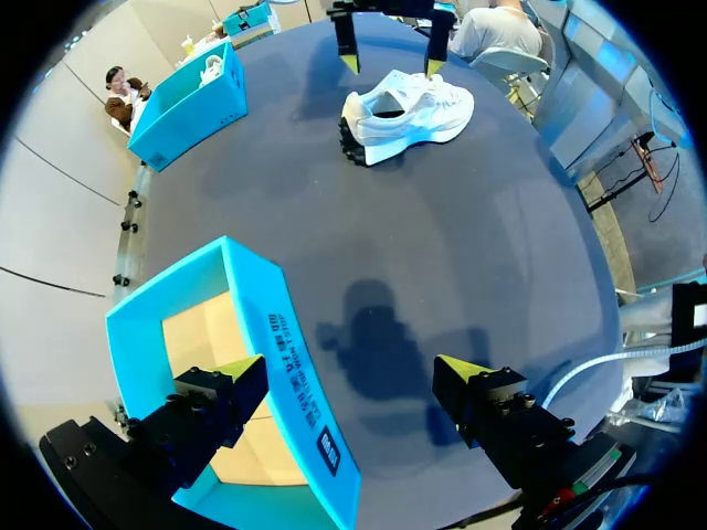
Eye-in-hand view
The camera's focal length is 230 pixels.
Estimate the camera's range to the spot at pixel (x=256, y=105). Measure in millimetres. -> It's about 438 millimetres away.
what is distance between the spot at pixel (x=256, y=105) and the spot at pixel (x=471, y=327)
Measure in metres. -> About 0.652 metres apart.
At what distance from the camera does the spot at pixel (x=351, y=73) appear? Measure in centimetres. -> Depth: 43.3 centimetres.
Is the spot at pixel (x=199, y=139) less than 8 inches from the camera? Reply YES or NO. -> NO.
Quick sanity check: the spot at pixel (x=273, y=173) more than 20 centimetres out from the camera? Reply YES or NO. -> YES.
